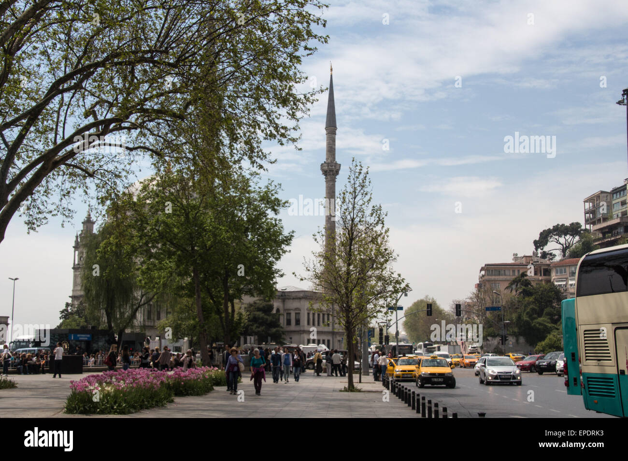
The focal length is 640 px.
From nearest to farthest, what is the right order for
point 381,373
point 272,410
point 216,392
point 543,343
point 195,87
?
point 272,410 < point 195,87 < point 216,392 < point 381,373 < point 543,343

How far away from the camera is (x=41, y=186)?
26875 millimetres

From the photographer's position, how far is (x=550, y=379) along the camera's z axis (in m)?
39.4

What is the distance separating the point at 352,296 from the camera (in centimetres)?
2761

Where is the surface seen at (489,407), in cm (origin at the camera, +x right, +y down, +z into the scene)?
(559, 564, 2052)

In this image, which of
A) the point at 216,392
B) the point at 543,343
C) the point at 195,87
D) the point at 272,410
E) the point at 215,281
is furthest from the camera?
the point at 543,343

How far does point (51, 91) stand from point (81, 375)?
20.4 meters

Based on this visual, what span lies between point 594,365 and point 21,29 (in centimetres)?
1843

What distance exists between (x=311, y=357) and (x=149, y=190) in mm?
36766

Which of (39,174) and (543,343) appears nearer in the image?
(39,174)

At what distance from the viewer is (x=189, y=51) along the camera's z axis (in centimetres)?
2177

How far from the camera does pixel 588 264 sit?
13.9 metres

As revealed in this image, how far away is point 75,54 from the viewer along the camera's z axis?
867 inches

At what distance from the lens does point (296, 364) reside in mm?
36156

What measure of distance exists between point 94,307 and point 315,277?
3028cm

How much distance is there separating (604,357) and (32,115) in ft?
61.2

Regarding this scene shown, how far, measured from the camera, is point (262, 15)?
21.5 m

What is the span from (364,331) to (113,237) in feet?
76.6

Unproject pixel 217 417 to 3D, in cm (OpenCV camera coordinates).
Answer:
(-228, 440, 1515)

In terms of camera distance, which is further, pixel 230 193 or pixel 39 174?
pixel 230 193

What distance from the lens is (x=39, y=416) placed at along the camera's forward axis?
1428 cm

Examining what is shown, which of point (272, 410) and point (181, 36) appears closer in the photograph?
point (272, 410)

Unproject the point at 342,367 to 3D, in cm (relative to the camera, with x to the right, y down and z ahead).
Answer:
(207, 999, 4700)
